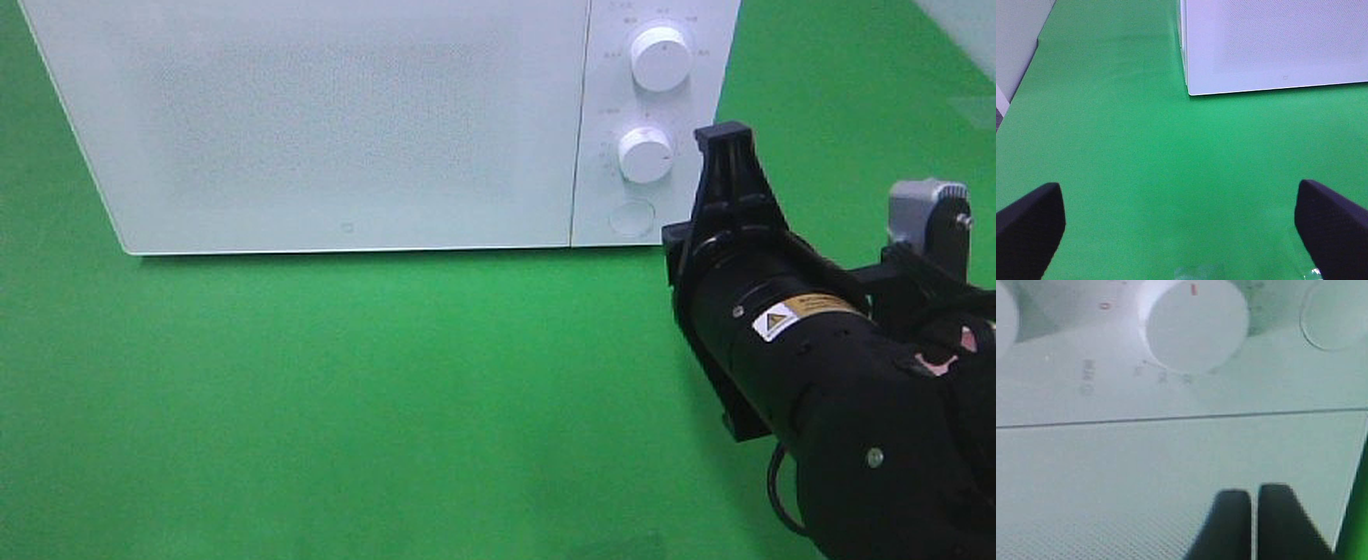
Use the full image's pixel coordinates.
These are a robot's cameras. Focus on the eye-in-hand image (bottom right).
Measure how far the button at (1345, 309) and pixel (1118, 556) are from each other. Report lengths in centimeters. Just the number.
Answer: 13.9
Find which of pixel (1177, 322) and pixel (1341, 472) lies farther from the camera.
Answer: pixel (1341, 472)
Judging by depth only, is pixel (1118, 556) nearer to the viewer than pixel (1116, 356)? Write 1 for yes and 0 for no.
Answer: 0
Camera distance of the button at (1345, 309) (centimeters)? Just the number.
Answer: 23.5
